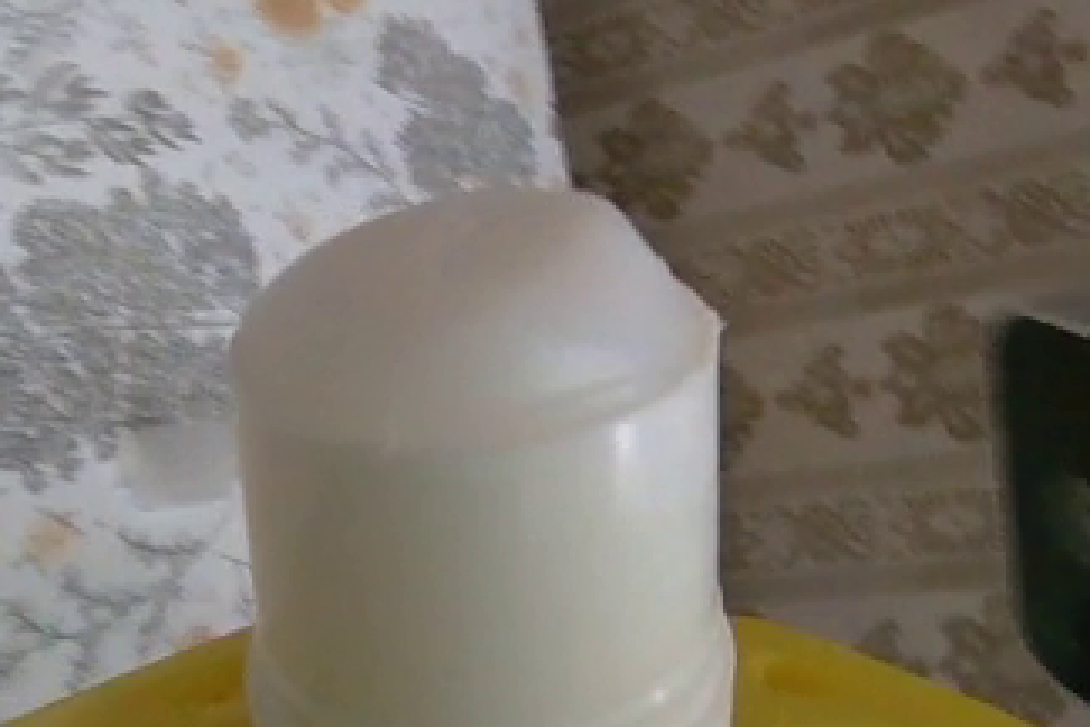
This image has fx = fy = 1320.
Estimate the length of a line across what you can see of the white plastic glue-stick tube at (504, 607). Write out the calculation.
Real size ≈ 2.2 cm
Edge pixels: (257, 618), (717, 598)
Apparent size = √((717 - 257)² + (618 - 598)²) = 460 px
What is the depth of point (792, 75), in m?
0.694
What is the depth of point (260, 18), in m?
0.500
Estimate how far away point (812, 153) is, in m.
0.687
